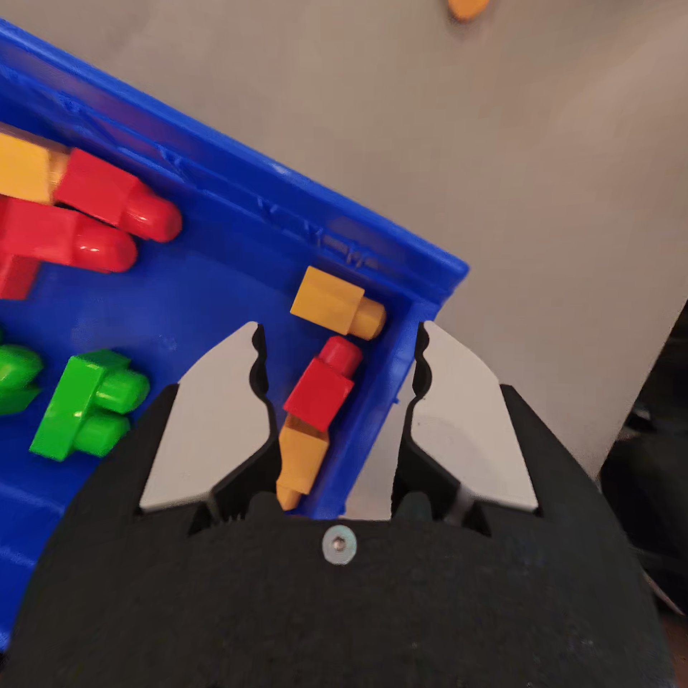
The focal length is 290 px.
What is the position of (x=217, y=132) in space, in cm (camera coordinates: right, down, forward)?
(-4.7, -7.8, 10.6)

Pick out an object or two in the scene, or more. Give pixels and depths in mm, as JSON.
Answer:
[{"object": "blue plastic bin", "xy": [376, 238], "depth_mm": 120}, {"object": "green two-stud block", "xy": [87, 404], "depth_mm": 174}, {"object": "small orange single-stud block", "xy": [301, 459], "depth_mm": 184}, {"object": "small red single-stud block", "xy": [322, 387], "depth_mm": 181}]

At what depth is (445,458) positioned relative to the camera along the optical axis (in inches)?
2.65

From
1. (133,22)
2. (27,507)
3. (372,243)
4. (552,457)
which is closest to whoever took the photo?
(552,457)

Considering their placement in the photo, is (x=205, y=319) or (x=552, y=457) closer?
(x=552, y=457)

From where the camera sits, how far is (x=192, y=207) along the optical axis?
19.1 centimetres

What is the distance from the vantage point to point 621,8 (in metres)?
0.208

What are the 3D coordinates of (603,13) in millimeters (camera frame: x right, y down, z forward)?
(186, -238, 208)

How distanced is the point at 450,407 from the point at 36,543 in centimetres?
20.9

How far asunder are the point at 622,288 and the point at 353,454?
24.2 cm

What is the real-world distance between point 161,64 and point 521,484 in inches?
11.94

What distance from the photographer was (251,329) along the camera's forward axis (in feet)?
0.381

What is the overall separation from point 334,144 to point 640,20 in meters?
0.240

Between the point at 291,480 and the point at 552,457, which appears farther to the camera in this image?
the point at 291,480

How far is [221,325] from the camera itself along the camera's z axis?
0.207 meters

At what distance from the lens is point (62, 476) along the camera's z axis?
178mm

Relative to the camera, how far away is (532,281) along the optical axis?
0.721 feet

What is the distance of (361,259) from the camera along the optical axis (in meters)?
0.144
